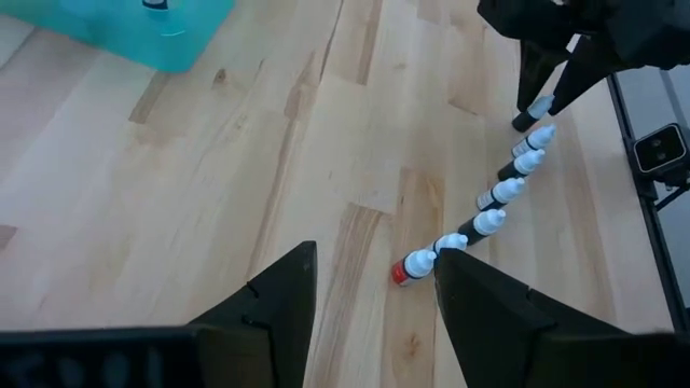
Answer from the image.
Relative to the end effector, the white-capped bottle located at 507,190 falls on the right.
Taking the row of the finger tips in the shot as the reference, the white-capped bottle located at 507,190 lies above it.
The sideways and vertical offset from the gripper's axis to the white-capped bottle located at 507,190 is 11.8cm right and 3.6cm down.
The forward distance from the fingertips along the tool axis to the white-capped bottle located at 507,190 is 17.1cm.
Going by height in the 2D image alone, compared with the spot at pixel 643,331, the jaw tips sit higher.
